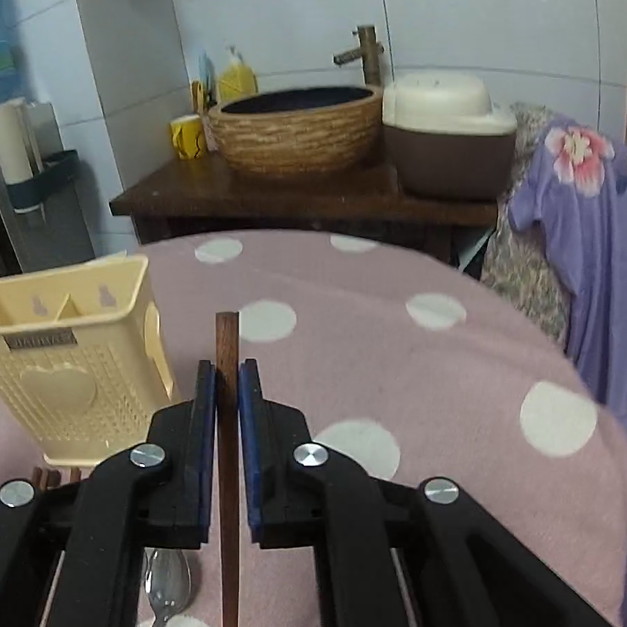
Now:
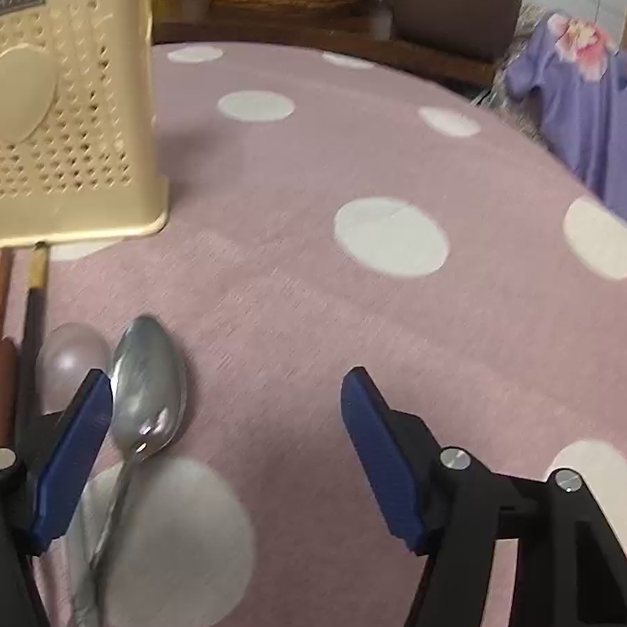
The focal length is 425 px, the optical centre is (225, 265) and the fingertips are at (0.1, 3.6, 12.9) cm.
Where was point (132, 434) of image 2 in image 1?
[158, 604]
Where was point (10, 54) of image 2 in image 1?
[60, 370]
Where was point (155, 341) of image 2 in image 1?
[171, 557]
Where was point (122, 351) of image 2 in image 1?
[152, 566]
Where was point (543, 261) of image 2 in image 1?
[490, 455]
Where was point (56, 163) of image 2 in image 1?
[103, 425]
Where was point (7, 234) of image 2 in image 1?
[73, 457]
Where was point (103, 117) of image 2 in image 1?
[131, 404]
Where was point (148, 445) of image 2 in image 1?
[169, 610]
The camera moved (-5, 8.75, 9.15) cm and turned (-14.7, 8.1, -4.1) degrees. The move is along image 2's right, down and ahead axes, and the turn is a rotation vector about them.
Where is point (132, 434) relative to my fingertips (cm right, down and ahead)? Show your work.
In image 1: (158, 604)
Lens distortion: too large to triangulate
Depth ≈ 14.0 cm
Right of the camera ≈ -3.3 cm
Down from the camera ≈ 6.0 cm
Offset = (right, down, depth) - fingertips = (-3.3, 6.0, 14.0) - (0.1, 3.6, 12.9) = (-3.4, 2.4, 1.1) cm
If I closed now, would that point be between the fingertips? no
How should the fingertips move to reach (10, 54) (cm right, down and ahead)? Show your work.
In image 1: (60, 370)
Lens distortion: too large to triangulate
Depth ≈ 15.4 cm
Right of the camera ≈ -9.5 cm
Down from the camera ≈ -9.4 cm
Offset = (right, down, depth) - fingertips = (-9.5, -9.4, 15.4) - (0.1, 3.6, 12.9) = (-9.6, -13.0, 2.5) cm
If I closed now, would that point be between the fingertips? no
